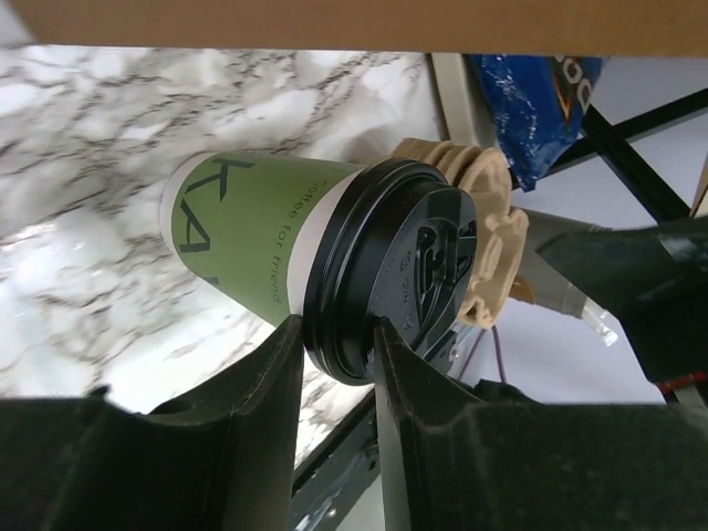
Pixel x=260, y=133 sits 235 millimetres from the camera.
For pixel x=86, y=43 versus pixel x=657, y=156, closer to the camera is pixel x=86, y=43.
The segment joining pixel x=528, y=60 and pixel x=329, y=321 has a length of 326 millimetres.
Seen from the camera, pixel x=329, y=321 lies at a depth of 136 millimetres.
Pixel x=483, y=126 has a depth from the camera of 391 millimetres.
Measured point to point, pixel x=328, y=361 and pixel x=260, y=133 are 146 millimetres apart.
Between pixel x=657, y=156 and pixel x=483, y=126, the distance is 252 millimetres.
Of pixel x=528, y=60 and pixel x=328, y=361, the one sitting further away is pixel x=528, y=60.
